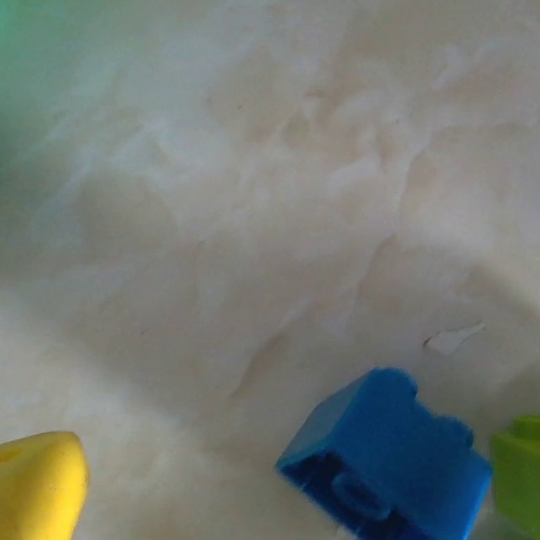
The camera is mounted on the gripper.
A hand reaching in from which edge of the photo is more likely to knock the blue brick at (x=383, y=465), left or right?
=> right
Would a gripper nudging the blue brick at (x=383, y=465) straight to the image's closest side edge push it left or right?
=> right
